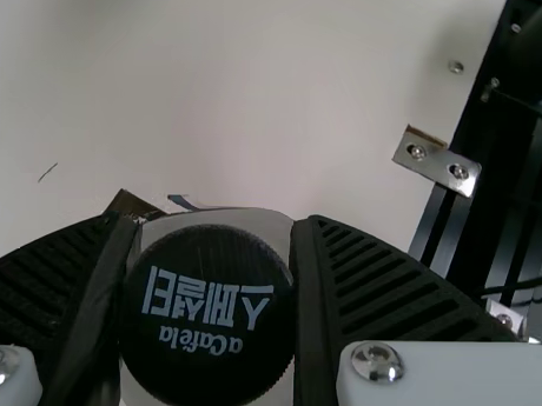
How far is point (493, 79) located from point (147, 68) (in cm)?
31.0

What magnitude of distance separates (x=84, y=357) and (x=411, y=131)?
36.5cm

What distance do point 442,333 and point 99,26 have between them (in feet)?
1.30

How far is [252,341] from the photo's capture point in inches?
3.80

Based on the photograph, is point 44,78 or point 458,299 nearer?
point 458,299

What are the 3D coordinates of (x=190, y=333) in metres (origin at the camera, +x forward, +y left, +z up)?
(0.095, 0.017, -0.027)

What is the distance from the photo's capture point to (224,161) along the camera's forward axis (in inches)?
14.47

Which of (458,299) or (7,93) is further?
(7,93)

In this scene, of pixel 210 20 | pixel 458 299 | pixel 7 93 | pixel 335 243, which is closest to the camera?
pixel 458 299

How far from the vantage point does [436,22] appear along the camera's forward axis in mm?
434

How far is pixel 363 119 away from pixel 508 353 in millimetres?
340

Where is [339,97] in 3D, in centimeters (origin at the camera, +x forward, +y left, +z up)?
(39.8, -5.9, 9.2)

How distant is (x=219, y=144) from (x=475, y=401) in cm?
32.4

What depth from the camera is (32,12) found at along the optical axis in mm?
382

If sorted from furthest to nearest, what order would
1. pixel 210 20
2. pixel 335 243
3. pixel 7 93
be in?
1. pixel 210 20
2. pixel 7 93
3. pixel 335 243

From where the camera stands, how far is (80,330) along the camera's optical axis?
0.266ft

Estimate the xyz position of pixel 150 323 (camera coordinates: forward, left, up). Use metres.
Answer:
(0.095, 0.025, -0.025)

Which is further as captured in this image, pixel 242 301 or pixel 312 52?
pixel 312 52

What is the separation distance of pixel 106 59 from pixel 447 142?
30.0 centimetres

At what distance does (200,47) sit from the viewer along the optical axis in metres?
0.39

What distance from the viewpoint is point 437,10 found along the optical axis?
1.438ft

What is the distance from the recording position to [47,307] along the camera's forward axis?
86mm

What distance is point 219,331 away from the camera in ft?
0.31
